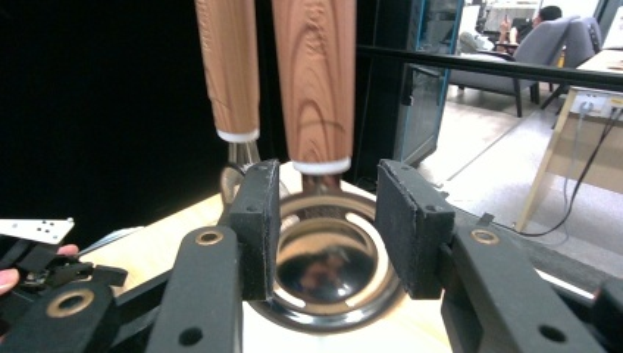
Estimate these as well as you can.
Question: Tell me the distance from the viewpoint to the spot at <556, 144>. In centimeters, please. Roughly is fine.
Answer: approx. 127 cm

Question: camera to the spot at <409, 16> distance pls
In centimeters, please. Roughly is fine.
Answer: approx. 131 cm

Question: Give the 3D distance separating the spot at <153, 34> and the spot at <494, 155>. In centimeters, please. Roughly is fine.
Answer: approx. 215 cm

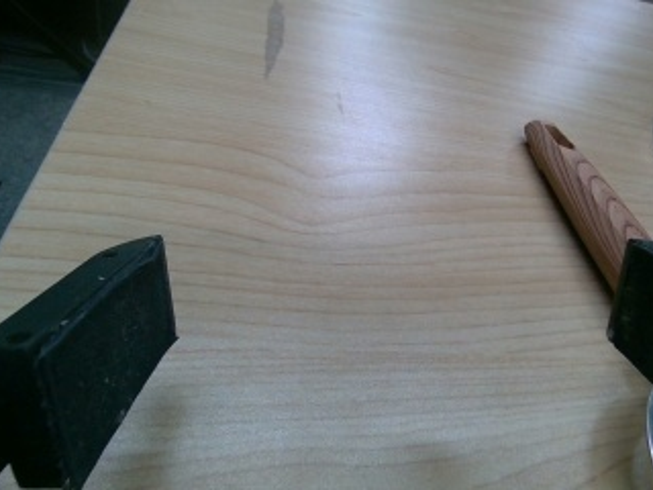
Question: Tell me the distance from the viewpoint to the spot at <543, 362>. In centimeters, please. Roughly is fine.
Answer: approx. 14 cm

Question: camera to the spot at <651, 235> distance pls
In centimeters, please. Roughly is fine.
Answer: approx. 19 cm

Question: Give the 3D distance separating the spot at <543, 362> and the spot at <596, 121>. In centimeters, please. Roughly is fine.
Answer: approx. 18 cm

